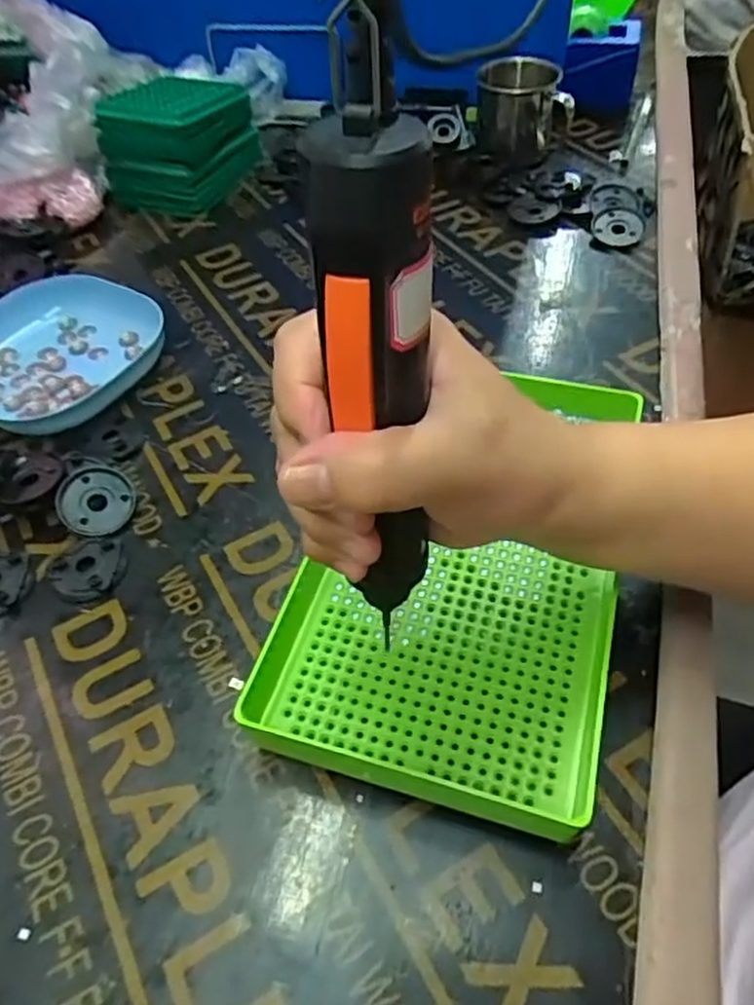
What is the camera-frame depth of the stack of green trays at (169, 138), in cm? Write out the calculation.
Edges: (100, 146), (261, 147)
Actual size parallel to the image plane ~ 15.0 cm
Size in the image = sqrt((261 - 100)**2 + (147 - 146)**2) = 161 px
Focal length ~ 700 px
Depth = focal length * actual size / size in the image = 700 * 15.0 / 161 = 65.2 cm
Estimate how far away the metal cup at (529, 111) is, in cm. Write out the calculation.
Edges: (520, 55), (520, 165)
Actual size parallel to the image plane ~ 10.2 cm
Size in the image = 165 - 55 = 110 px
Depth = focal length * actual size / size in the image = 700 * 10.2 / 110 = 64.9 cm
